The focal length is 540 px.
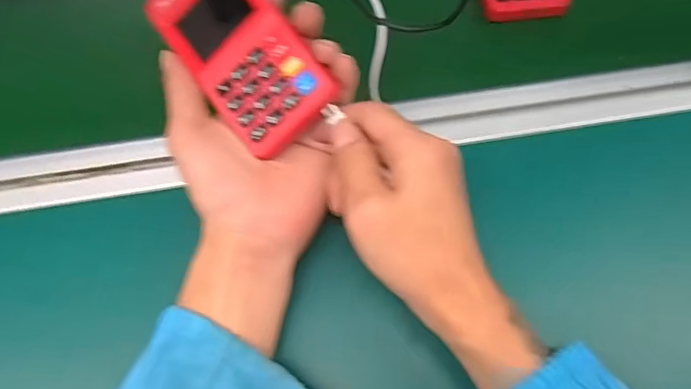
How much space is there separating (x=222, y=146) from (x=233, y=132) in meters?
0.011

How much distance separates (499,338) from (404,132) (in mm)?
121

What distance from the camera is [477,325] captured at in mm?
279

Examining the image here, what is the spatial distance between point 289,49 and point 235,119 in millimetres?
56

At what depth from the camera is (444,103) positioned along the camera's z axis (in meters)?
0.409

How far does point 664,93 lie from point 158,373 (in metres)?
0.392

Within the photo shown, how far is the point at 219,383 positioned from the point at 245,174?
0.116 metres

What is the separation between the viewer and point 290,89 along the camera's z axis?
0.325 meters

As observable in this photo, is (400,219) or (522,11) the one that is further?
(522,11)

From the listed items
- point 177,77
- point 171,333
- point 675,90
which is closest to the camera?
point 171,333

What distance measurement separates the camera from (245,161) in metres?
0.335

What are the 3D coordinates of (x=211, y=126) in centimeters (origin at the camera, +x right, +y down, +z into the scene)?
(-8.1, -4.3, 33.7)

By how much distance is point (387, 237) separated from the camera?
0.282m

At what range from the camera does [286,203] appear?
0.332 meters

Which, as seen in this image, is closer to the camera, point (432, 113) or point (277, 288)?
point (277, 288)

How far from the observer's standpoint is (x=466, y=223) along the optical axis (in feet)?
1.010

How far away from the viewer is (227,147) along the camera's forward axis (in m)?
0.335

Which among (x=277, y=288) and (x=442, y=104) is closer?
(x=277, y=288)

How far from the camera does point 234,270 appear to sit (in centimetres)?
32.1

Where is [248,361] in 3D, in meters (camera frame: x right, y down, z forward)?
(-0.051, 0.089, 0.304)

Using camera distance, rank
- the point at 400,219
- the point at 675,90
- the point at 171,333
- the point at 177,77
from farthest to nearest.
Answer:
the point at 675,90 > the point at 177,77 > the point at 171,333 > the point at 400,219

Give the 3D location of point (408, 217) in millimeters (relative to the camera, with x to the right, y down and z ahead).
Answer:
(33, 11, 277)

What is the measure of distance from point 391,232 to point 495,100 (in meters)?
0.183
